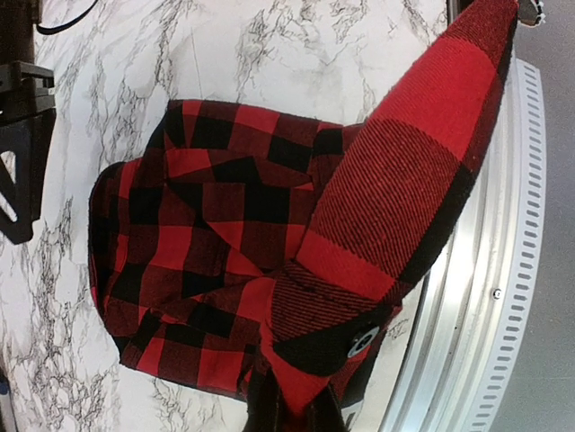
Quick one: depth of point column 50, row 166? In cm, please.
29.5 centimeters.
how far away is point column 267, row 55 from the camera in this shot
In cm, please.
28.1 centimeters.
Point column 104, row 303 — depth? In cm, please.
23.9 centimeters.
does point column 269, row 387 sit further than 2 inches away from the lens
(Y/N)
Y.
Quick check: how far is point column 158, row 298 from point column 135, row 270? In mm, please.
37 millimeters.
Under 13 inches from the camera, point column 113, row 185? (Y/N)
Y.
